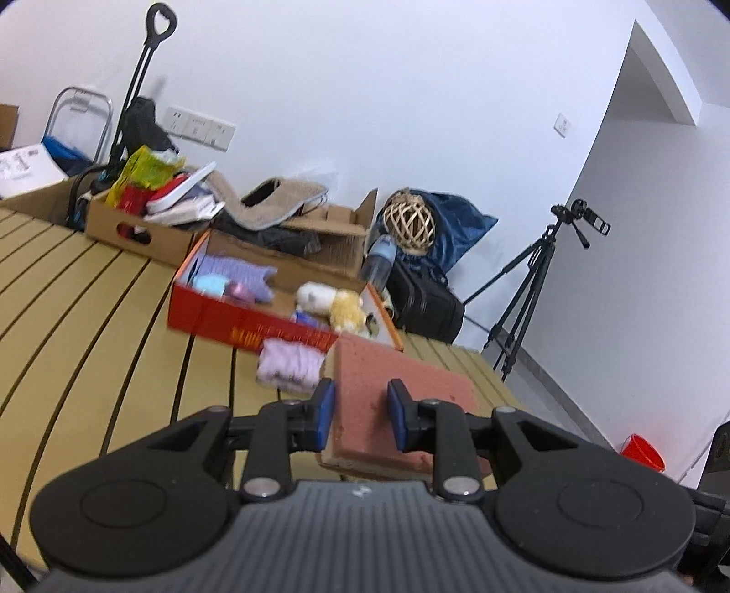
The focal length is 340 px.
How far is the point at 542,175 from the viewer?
4.198ft

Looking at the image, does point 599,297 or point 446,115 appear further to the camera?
point 599,297

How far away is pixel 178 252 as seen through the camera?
0.520 metres

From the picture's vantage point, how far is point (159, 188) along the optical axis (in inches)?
20.90

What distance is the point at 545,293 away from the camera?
2.415 m

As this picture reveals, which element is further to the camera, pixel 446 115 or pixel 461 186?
pixel 461 186

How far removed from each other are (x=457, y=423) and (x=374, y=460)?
0.052 meters

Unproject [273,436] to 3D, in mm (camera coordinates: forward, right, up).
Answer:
(81, -23, -34)

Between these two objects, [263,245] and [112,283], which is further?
[263,245]

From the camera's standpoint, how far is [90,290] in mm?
365

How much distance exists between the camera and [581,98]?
1132 millimetres

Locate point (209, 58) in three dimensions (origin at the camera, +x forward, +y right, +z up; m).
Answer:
(0.812, -0.503, 0.805)

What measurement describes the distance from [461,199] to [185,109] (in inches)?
38.73

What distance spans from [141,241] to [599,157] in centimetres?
301.8

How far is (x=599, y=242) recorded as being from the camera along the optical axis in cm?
205.2

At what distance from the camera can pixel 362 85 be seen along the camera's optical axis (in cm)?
98.1

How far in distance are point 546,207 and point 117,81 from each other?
181.7 cm

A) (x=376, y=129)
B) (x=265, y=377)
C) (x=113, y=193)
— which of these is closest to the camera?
(x=265, y=377)

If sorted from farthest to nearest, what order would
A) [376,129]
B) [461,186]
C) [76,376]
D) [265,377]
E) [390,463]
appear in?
[461,186]
[376,129]
[265,377]
[76,376]
[390,463]

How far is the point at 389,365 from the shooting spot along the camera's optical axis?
0.551ft

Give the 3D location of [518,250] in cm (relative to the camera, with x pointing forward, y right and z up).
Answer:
(142.7, 70.5, 24.7)

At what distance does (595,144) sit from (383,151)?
7.469 feet

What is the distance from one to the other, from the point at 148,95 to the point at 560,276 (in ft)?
8.966
